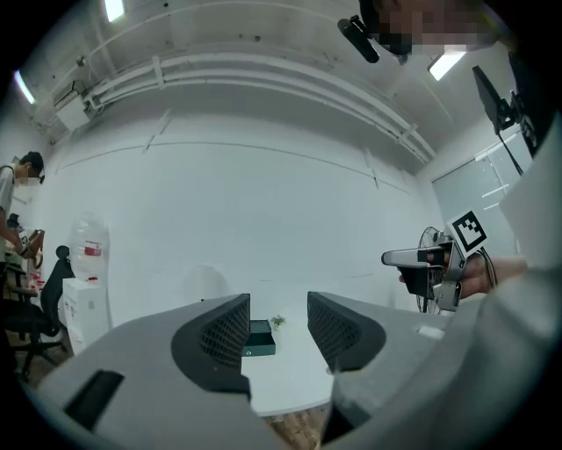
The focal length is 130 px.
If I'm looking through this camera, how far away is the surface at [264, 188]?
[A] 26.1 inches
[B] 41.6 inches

B

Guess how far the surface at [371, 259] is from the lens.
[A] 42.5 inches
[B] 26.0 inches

A

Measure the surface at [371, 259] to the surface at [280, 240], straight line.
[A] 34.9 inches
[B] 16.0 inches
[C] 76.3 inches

A

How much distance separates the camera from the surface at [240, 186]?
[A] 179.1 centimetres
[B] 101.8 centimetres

B

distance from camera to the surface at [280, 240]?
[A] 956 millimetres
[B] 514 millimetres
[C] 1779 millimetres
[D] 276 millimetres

A

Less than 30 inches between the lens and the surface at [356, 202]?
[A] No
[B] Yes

A

